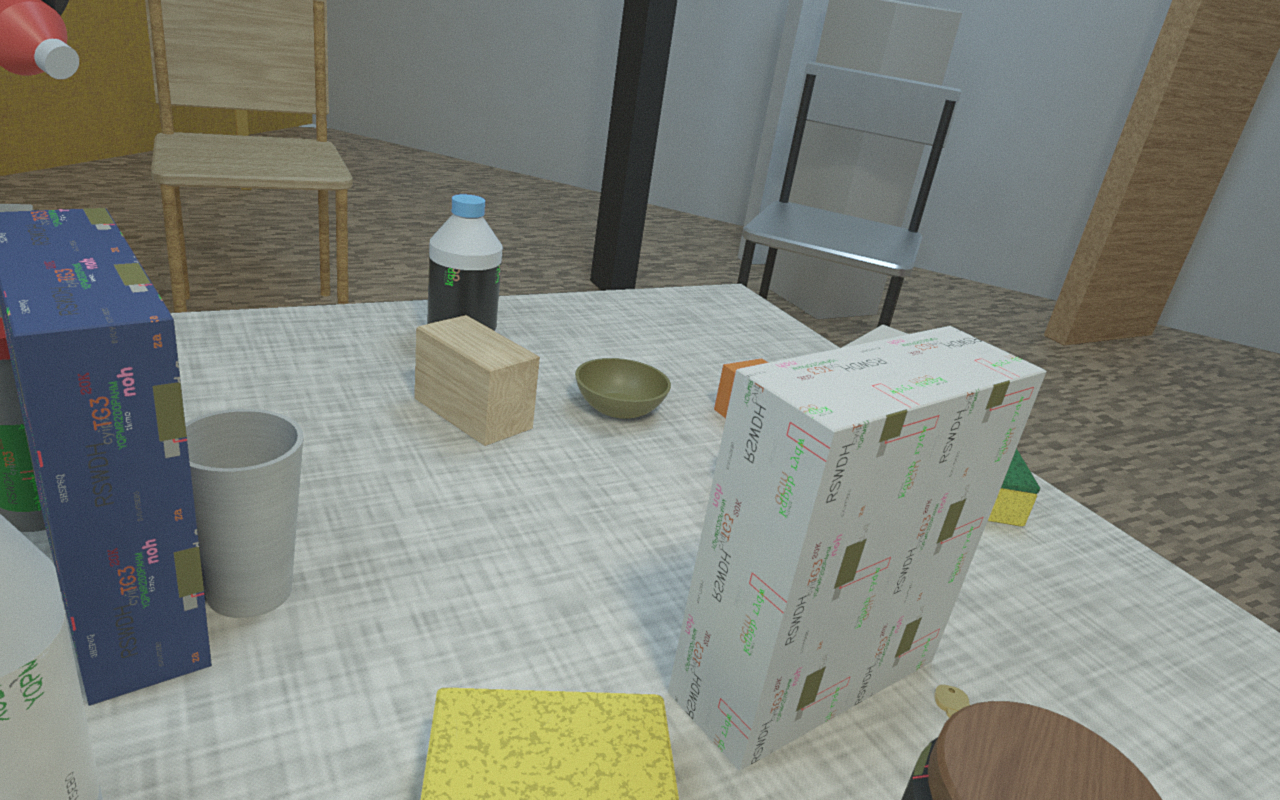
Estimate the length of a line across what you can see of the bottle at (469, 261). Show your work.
Physical size ≈ 6.5 cm
Endpoints: (429, 259), (500, 264)
Size in the image = √((500 − 429)² + (264 − 259)²) = 71 px
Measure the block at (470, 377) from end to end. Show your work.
Physical size ≈ 11.1 cm
Endpoints: (416, 347), (533, 412)
Size in the image = √((533 − 416)² + (412 − 347)²) = 134 px
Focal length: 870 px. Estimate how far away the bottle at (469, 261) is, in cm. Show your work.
Depth = focal length × physical size ÷ size in the image = 870 × 6.5 ÷ 71 = 79.6 cm
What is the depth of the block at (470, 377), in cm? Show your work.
Depth = focal length × physical size ÷ size in the image = 870 × 11.1 ÷ 134 = 72.1 cm
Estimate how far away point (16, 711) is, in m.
0.31
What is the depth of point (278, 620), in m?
0.50
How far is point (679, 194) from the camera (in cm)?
408.7
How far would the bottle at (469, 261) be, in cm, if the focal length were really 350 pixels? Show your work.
Depth = focal length × physical size ÷ size in the image = 350 × 6.5 ÷ 71 = 32.0 cm
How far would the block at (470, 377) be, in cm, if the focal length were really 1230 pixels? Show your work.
Depth = focal length × physical size ÷ size in the image = 1230 × 11.1 ÷ 134 = 101.9 cm
